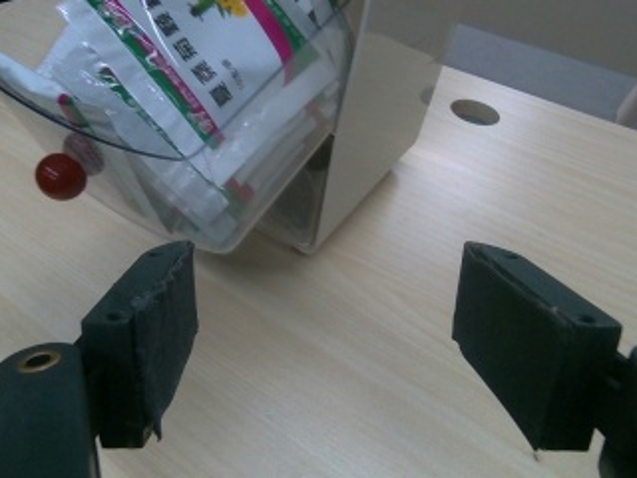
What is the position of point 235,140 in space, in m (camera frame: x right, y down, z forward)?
(-0.029, -0.034, 0.148)

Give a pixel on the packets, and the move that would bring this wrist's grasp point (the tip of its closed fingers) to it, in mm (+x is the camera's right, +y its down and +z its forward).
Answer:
(204,60), offset (-38, -66, 28)

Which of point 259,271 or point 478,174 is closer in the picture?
point 259,271

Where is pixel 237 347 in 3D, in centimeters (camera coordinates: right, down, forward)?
(-4.4, 5.9, 23.4)

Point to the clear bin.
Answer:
(194, 128)

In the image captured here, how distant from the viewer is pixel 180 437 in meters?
0.20

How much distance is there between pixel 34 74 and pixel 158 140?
0.04 m

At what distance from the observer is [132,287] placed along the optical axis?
0.246 feet

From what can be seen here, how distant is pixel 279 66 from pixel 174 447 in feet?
0.56

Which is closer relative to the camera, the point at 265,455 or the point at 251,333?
the point at 265,455

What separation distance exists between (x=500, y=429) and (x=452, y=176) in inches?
8.09

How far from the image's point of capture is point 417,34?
22.4 centimetres

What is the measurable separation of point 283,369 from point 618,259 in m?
0.26

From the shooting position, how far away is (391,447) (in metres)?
0.21

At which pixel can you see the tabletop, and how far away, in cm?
(474, 112), 44.7 cm

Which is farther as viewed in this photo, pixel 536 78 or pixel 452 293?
pixel 536 78

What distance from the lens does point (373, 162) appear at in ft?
0.90

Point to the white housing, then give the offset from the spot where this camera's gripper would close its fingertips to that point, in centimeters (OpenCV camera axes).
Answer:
(363, 128), offset (2.3, -6.4, 11.4)

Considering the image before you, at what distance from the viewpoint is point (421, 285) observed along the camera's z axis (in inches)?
11.05

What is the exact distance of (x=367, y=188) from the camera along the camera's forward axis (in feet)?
0.97

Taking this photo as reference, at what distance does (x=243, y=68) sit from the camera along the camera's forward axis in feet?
0.49
